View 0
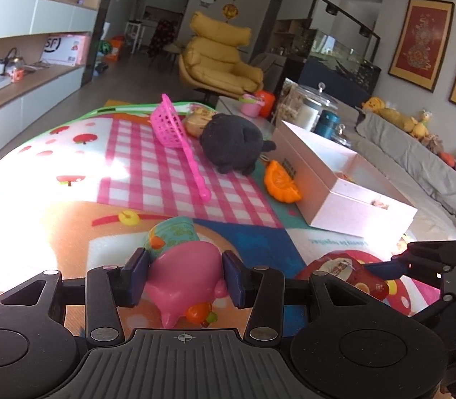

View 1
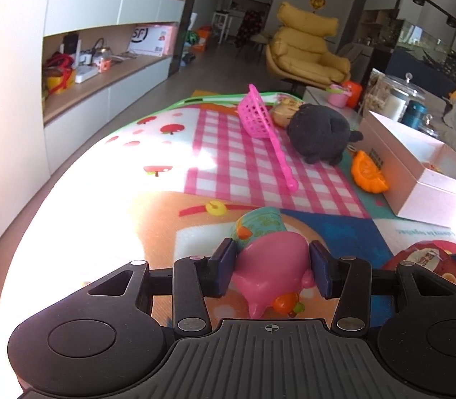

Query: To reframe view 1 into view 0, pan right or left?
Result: Right.
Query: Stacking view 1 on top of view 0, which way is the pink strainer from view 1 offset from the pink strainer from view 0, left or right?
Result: Right.
